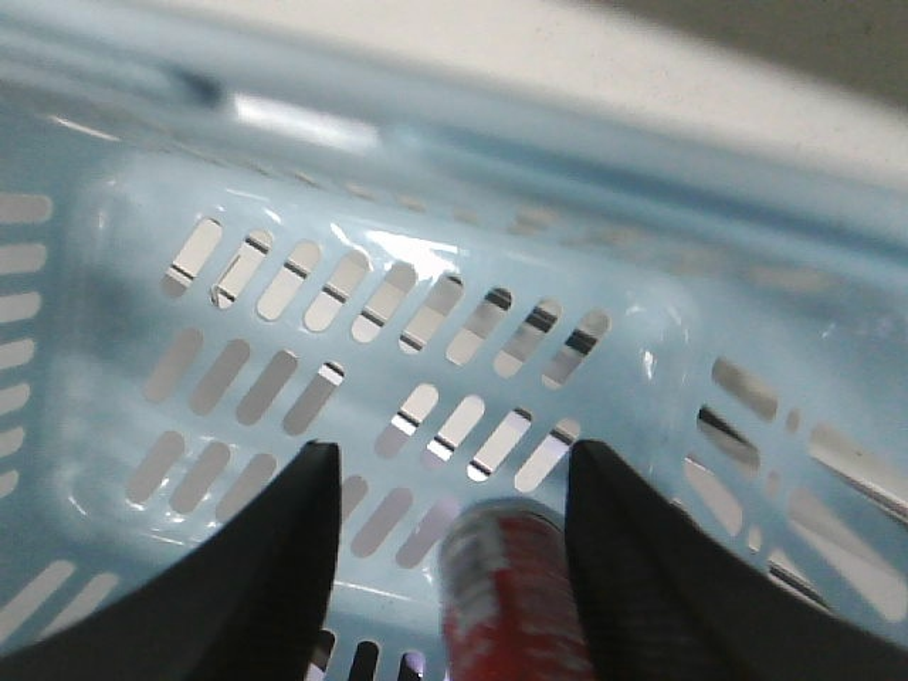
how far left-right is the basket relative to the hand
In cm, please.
Left by 6 cm.

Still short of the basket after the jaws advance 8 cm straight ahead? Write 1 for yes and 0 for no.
1

